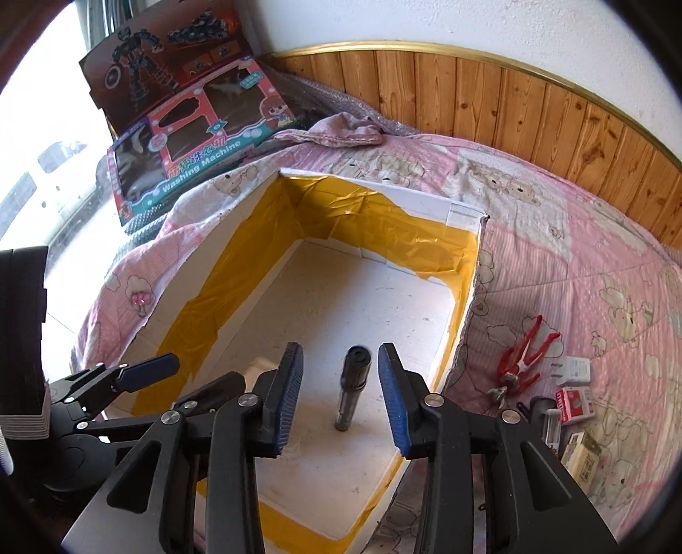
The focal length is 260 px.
How long would a straight line from point (x=437, y=176) to the box near (x=426, y=200) be? 25.7 cm
Where along the depth axis is the black marker near (x=351, y=387), counting from the camera? 14.6 cm
If you measured from the camera, would the box near (x=426, y=200) or point (x=437, y=176) be closer? The box near (x=426, y=200)
closer to camera: point (x=258, y=222) or point (x=177, y=111)? Point (x=258, y=222)
Let me know the depth of point (x=332, y=80). 52.0 cm
How far back from the lens is point (x=250, y=235)? 27.3 cm
Estimate how far from the lens point (x=343, y=157) is. 49.6 cm
